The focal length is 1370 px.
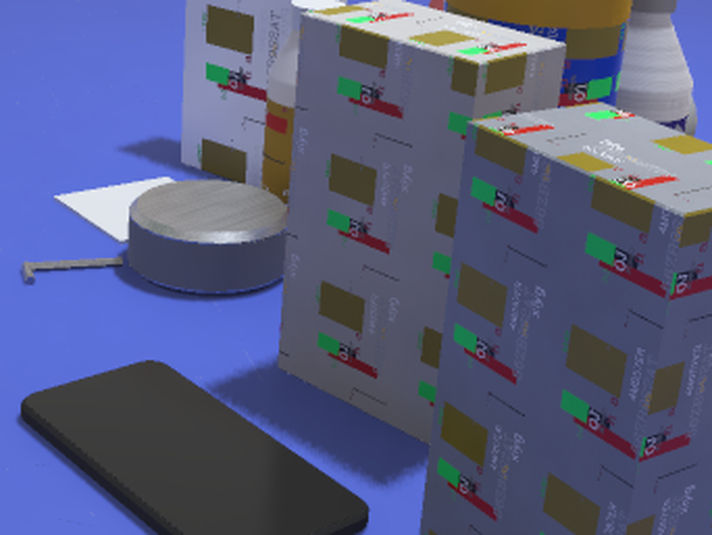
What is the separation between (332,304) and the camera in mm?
588

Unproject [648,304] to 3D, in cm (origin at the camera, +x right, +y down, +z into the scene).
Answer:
(8.4, 1.1, 39.5)

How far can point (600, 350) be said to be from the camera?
414 millimetres

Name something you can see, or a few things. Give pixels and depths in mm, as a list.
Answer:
- phone (194,469): 522 mm
- box (388,190): 550 mm

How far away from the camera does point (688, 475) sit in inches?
16.84

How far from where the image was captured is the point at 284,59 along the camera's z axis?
73.8 centimetres

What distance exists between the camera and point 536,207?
0.426m

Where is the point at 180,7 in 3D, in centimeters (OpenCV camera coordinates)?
(-16.5, -24.4, 127.8)

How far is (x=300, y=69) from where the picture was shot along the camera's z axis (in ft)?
1.857

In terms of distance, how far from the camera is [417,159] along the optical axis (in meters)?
0.535

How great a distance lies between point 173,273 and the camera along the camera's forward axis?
0.681 metres
